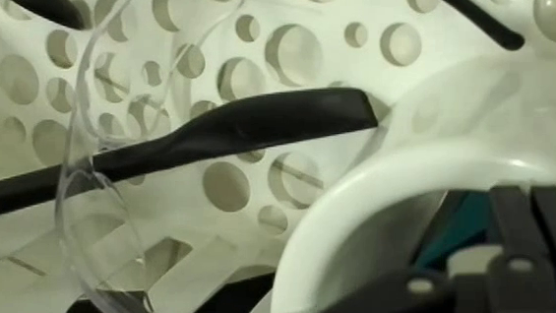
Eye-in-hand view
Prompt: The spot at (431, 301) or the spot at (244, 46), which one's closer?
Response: The closer one is the spot at (431, 301).

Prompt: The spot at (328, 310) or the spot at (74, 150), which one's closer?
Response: The closer one is the spot at (328, 310).

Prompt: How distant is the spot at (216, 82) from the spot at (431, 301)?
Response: Around 211 mm, point to point.

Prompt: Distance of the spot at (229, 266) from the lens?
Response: Around 313 mm.

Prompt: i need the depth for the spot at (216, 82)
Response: Roughly 311 mm from the viewpoint.

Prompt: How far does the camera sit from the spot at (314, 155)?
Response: 302 mm.

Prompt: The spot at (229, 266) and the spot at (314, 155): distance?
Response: It comes to 60 mm.

